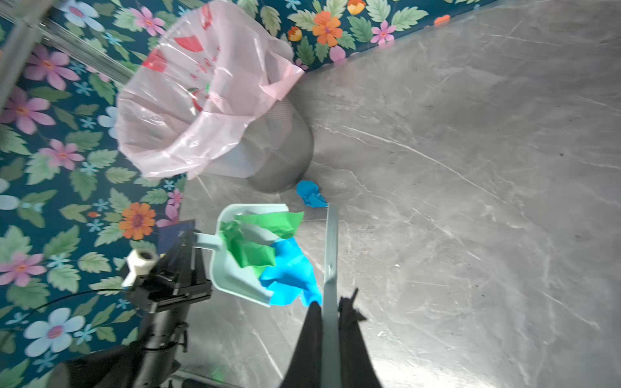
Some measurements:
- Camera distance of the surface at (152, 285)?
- roughly 0.312 m
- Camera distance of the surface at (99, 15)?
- roughly 0.503 m
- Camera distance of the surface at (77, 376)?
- roughly 0.239 m
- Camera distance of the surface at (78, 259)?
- roughly 0.545 m
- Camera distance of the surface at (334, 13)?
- roughly 0.495 m
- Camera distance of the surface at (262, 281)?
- roughly 0.298 m
